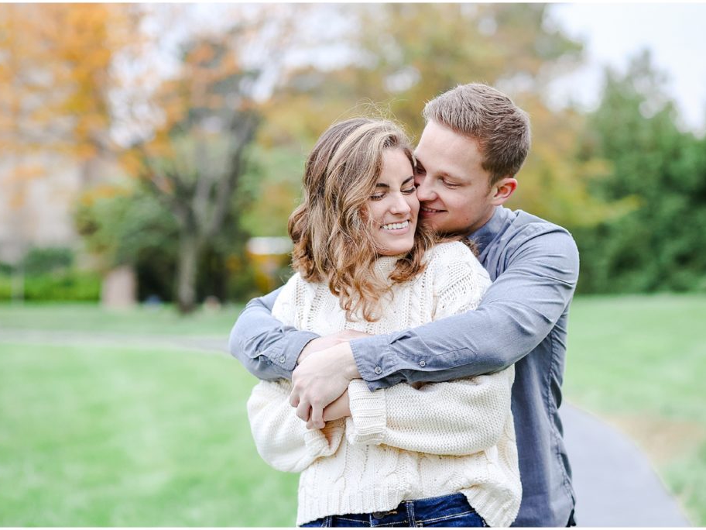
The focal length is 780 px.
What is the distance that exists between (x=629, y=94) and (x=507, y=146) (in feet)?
76.8

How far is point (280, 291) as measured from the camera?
2.19 m

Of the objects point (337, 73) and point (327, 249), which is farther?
point (337, 73)

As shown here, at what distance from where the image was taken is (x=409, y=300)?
1.89 meters

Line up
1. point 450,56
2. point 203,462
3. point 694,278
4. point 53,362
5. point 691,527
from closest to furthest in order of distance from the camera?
point 691,527
point 203,462
point 53,362
point 450,56
point 694,278

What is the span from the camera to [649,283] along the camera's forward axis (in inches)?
818

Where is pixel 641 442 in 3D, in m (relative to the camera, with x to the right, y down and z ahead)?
(2.45, 1.51, 6.63)

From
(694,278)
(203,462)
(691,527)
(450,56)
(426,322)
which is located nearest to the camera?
(426,322)

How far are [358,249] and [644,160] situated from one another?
20.9 metres

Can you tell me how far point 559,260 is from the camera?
1.96 m

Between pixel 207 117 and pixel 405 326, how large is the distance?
61.8 feet

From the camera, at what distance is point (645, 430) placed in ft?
22.9

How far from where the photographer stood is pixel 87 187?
24.0 meters

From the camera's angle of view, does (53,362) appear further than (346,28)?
No

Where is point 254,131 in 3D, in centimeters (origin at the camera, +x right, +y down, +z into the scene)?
(-236, -320, 1879)

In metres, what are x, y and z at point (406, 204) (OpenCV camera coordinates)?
(0.13, -0.15, 1.95)

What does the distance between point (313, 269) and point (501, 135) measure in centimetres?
60

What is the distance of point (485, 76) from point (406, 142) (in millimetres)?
14789

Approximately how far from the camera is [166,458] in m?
6.47

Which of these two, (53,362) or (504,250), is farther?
(53,362)

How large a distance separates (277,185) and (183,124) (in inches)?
103

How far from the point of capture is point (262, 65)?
17.0 meters

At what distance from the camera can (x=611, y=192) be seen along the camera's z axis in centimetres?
2123
